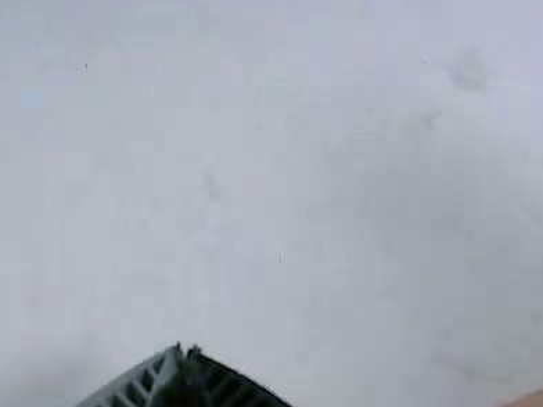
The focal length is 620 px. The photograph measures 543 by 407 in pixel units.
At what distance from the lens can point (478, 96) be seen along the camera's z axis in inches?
8.79

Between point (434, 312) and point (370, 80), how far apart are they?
85 millimetres

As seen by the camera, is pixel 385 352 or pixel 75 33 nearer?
pixel 385 352

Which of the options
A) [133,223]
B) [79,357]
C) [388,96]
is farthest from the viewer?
[388,96]

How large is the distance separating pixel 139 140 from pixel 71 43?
49 mm

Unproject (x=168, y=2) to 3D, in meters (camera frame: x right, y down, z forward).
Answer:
(-0.038, -0.074, 0.234)

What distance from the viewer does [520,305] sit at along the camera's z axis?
0.603 ft

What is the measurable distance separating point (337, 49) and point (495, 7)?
6.4cm

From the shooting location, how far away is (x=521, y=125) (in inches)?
8.58

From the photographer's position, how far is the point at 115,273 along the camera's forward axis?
0.580ft

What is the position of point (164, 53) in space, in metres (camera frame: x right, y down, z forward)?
(-0.038, -0.053, 0.221)

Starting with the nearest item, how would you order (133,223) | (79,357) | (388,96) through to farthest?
1. (79,357)
2. (133,223)
3. (388,96)

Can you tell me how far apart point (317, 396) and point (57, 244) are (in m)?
0.086

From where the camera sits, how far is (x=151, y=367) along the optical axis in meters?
0.119

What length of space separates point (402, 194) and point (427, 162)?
0.015 m

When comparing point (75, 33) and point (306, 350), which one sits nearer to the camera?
point (306, 350)

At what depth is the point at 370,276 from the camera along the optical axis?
18.4 centimetres

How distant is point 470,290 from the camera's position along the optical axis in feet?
0.606

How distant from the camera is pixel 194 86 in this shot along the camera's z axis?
0.215 m

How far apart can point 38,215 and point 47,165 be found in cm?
1.8

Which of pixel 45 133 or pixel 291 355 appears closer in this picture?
pixel 291 355

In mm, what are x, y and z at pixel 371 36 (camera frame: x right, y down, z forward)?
(36, -60, 234)

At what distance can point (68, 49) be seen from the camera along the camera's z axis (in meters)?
0.219
